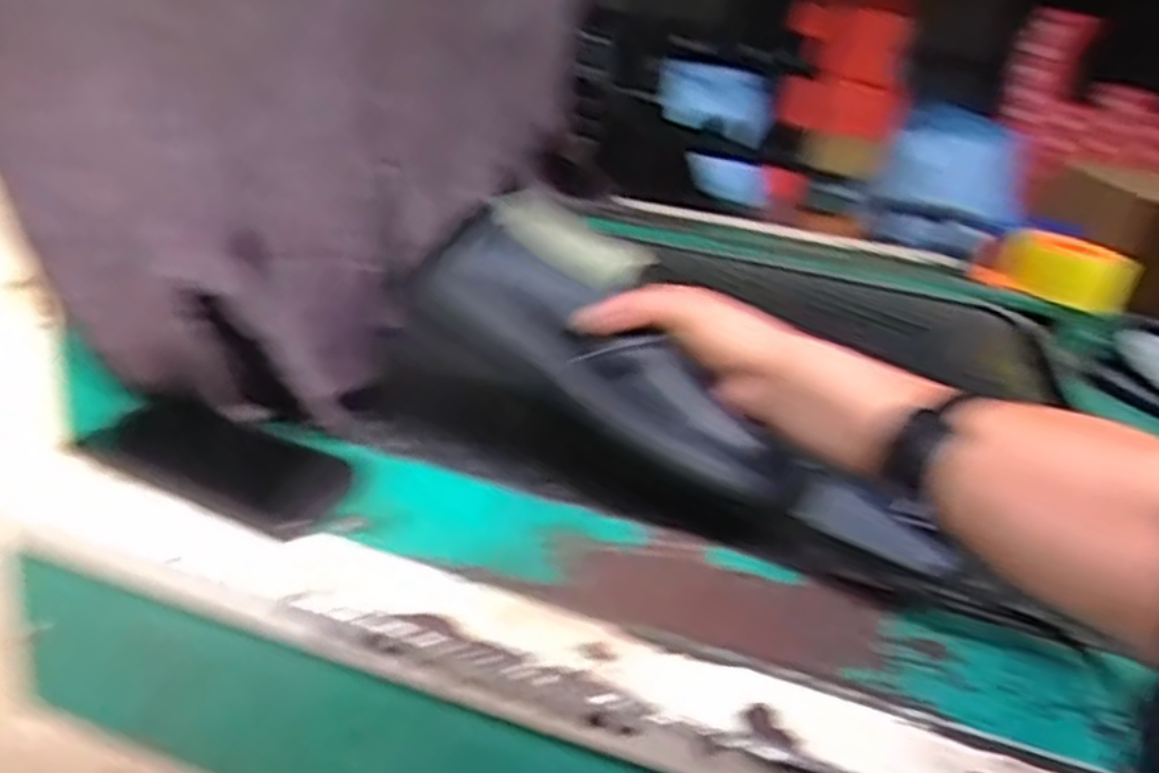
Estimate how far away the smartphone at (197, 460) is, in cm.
54.0
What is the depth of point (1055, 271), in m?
1.163
